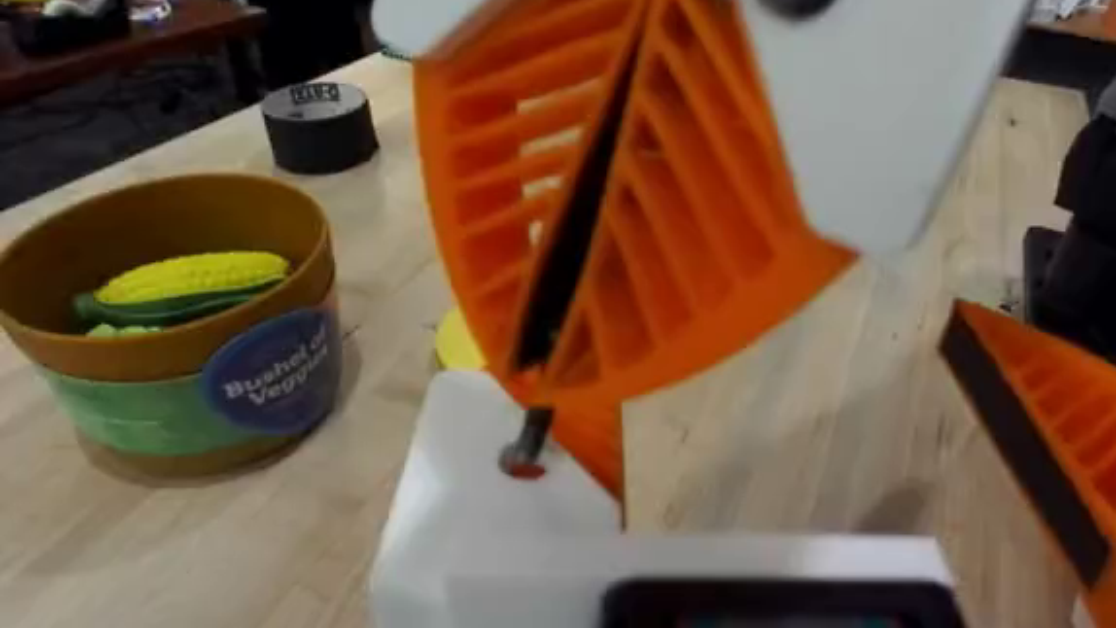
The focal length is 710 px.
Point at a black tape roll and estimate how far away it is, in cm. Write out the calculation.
Pixel: (317, 113)
Opposite edges: (270, 139), (370, 115)
Span in pixels = sqrt((370 - 270)^2 + (139 - 115)^2) = 103 px
True span: about 8.1 cm
Distance from the camera = focal length * true span / span in pixels = 710 * 8.1 / 103 = 55.8 cm
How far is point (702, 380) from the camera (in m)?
0.411
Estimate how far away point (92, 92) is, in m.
2.935
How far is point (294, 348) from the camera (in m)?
0.325
